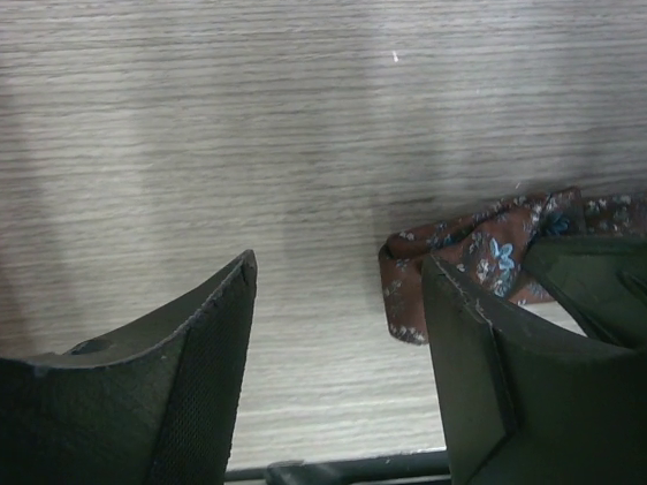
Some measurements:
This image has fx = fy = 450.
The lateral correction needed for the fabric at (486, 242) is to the right.
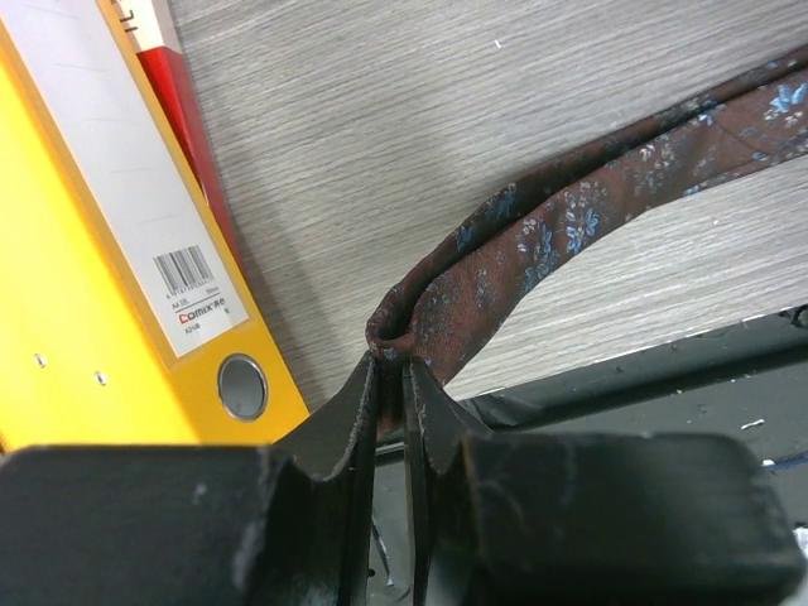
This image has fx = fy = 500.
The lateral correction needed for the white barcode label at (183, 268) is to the left.
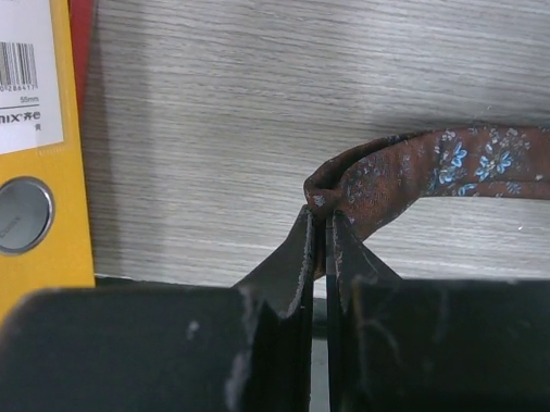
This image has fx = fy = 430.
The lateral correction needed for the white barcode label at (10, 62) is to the left.
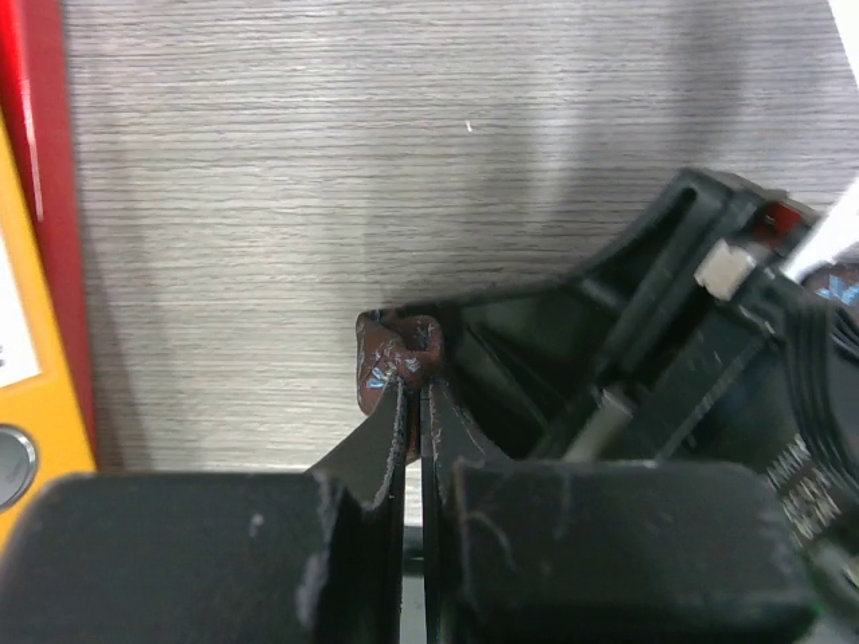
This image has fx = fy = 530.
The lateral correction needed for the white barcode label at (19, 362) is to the left.
